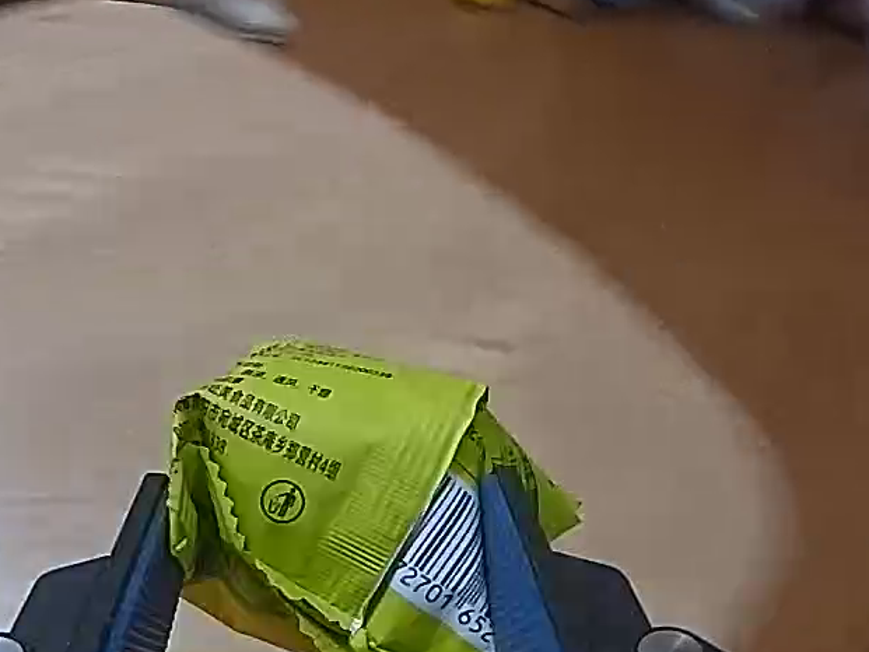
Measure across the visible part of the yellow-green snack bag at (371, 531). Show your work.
Actual span ~ 5.0 cm
Edge pixels: (295, 650), (471, 380)
Span in the image = sqrt((471 - 295)**2 + (650 - 380)**2) = 322 px
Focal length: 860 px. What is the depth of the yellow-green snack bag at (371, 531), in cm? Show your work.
Distance from the camera = focal length * actual span / span in the image = 860 * 5.0 / 322 = 13.4 cm
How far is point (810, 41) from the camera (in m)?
2.167
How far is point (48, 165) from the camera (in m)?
0.388
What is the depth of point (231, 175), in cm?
40.1
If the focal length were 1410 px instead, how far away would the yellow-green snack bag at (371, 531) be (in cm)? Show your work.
Distance from the camera = focal length * actual span / span in the image = 1410 * 5.0 / 322 = 21.9 cm
